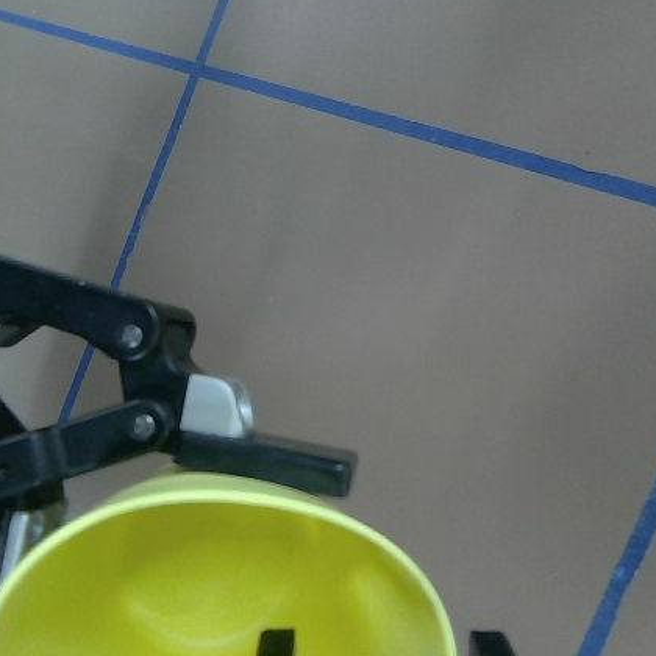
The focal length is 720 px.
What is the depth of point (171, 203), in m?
0.552
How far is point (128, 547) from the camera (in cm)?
18.4
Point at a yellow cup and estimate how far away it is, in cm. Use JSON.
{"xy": [192, 563], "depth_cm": 19.2}
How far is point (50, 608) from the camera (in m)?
0.171
